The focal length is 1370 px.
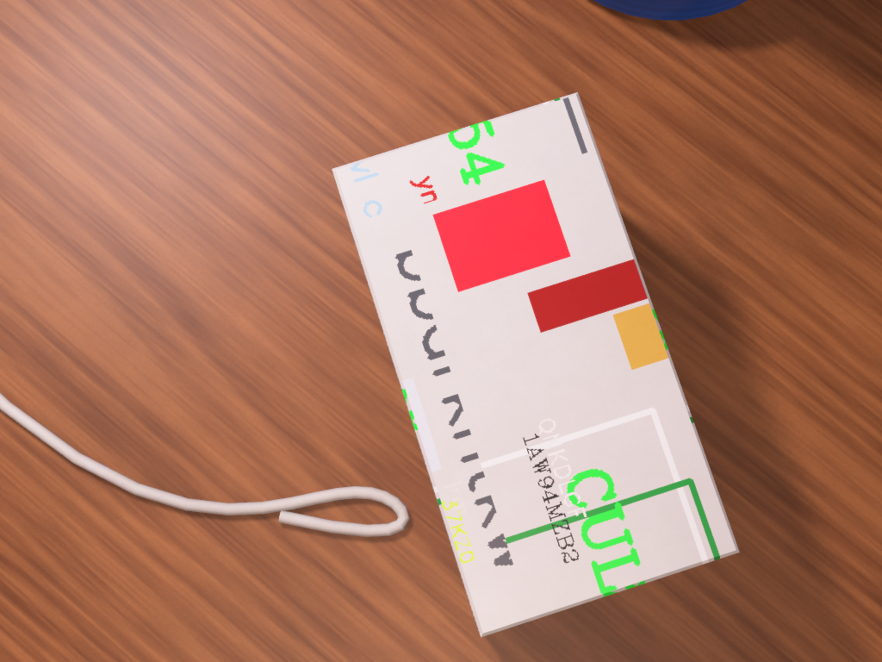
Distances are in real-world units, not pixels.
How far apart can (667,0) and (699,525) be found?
17.1cm

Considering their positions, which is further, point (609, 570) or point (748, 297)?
point (748, 297)

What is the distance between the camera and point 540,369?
0.348m

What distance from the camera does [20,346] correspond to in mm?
427

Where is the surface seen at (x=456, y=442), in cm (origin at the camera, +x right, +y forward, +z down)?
(0.4, 34.6, 2.8)

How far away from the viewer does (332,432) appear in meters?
0.422

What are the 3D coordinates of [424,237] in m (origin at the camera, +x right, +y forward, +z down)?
(-0.004, 0.354, -0.024)

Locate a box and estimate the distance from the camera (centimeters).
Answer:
(532, 365), 34.9 centimeters

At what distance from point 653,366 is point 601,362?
13mm

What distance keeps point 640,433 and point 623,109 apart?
0.134m

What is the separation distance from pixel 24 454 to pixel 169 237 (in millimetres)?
80

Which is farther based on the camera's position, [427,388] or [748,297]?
[748,297]

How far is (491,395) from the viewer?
0.348 meters

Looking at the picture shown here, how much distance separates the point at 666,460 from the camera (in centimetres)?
34.5

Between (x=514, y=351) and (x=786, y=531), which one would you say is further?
(x=786, y=531)

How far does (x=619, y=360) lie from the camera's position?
0.349 meters

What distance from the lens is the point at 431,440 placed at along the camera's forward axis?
1.134 ft

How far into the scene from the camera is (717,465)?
420mm
